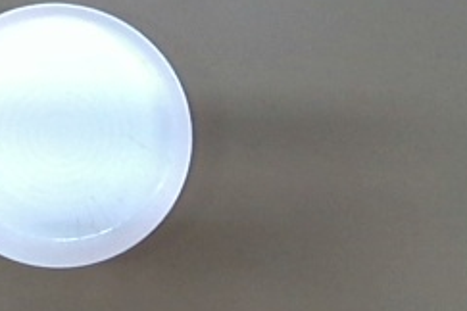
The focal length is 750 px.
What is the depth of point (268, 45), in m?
0.52
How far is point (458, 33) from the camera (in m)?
0.52
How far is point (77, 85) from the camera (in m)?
0.52
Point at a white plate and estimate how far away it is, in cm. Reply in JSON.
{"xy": [56, 119], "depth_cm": 52.3}
